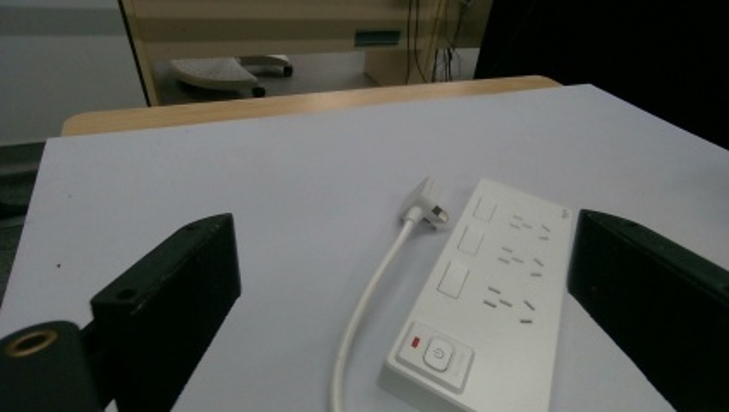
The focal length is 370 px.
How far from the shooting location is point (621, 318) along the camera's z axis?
0.267 ft

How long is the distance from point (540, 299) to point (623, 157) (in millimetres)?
332

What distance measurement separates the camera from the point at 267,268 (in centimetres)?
26.9

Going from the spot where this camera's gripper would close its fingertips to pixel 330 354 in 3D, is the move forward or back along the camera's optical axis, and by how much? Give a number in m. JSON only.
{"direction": "forward", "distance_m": 0.112}

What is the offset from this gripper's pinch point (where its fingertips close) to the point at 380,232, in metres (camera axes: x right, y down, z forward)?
(0.004, 0.014, 0.198)

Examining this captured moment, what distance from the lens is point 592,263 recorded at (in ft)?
0.295

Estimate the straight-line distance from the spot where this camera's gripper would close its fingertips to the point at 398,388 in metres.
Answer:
0.132

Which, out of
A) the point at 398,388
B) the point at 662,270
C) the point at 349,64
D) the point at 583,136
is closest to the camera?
the point at 662,270

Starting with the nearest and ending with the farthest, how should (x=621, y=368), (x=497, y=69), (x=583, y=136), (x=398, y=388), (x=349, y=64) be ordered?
1. (x=398, y=388)
2. (x=621, y=368)
3. (x=583, y=136)
4. (x=497, y=69)
5. (x=349, y=64)

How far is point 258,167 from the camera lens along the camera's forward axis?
0.361 meters

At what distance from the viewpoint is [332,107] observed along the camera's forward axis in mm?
509

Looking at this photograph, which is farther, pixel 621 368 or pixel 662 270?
pixel 621 368

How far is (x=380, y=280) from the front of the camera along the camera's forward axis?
0.274 metres

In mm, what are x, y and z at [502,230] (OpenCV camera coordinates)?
(108, 19, 293)

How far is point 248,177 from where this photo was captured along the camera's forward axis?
347mm

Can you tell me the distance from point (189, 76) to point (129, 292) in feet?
6.205

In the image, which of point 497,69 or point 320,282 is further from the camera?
point 497,69

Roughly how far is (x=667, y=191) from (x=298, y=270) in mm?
420

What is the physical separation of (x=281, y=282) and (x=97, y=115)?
1.147 feet

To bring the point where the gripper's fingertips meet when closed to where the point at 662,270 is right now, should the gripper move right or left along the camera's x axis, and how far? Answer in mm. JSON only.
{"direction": "right", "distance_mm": 48}

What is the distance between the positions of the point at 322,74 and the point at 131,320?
2171mm

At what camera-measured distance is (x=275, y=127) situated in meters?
0.422

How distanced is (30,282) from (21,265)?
19mm

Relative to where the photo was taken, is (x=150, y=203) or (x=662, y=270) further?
(x=150, y=203)

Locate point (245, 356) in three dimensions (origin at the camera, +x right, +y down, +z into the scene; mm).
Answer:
(-70, 88, 218)

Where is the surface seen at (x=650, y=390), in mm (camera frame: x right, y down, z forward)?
(177, 114, 229)

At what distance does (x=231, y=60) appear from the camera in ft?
5.897
